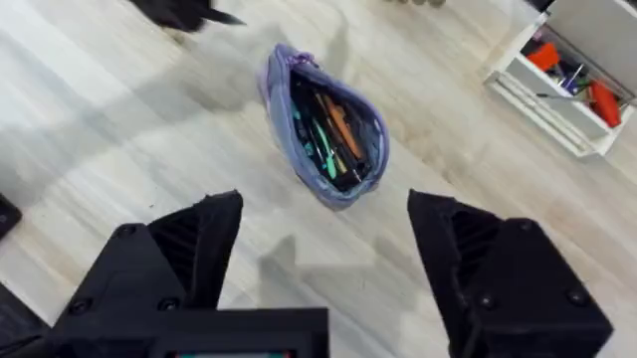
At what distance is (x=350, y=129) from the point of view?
477 mm

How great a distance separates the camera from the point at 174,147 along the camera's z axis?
1.570ft

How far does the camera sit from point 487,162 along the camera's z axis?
20.21 inches

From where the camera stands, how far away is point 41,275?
43.7 centimetres

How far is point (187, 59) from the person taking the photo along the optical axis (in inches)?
19.75

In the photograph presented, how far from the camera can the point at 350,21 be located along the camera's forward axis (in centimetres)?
53.5

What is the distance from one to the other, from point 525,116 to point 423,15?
0.695 ft

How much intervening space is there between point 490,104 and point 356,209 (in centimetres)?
25.1

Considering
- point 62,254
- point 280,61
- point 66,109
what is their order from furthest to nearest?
point 66,109 > point 62,254 > point 280,61

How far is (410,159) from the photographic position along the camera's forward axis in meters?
0.504

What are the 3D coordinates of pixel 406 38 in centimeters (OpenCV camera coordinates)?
(12.4, -20.0, 53.8)

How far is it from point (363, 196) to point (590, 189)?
0.330 m

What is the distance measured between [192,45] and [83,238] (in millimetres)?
289

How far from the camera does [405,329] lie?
0.462 meters

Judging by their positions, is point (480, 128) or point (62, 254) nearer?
point (62, 254)

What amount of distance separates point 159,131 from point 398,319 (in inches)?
15.54

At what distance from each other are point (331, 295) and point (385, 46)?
1.175 ft

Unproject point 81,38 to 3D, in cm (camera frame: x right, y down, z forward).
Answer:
(-32.8, -18.4, 49.3)

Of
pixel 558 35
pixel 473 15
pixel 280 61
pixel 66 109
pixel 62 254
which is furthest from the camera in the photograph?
pixel 473 15

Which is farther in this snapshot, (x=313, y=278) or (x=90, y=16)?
(x=90, y=16)

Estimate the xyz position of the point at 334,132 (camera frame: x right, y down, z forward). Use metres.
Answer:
(0.015, -0.053, 0.467)

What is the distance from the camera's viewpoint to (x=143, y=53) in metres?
0.498

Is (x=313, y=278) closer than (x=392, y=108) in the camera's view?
Yes
